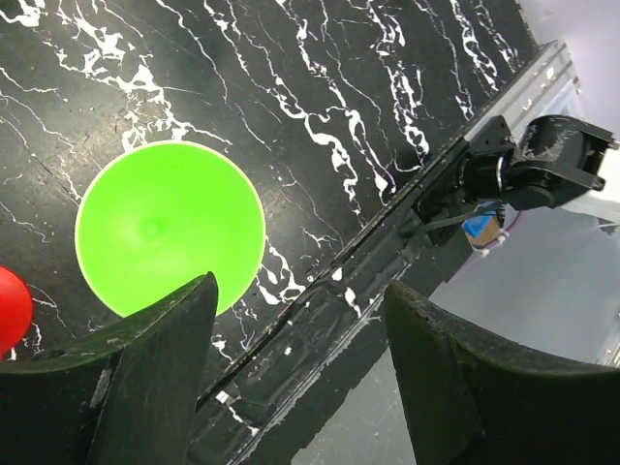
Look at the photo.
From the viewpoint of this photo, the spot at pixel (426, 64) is 0.450 m away.
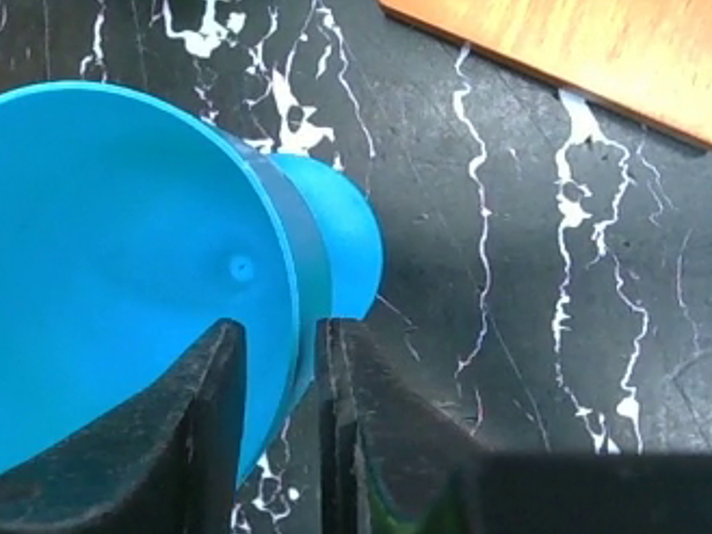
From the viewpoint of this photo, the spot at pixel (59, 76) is 0.317 m away.
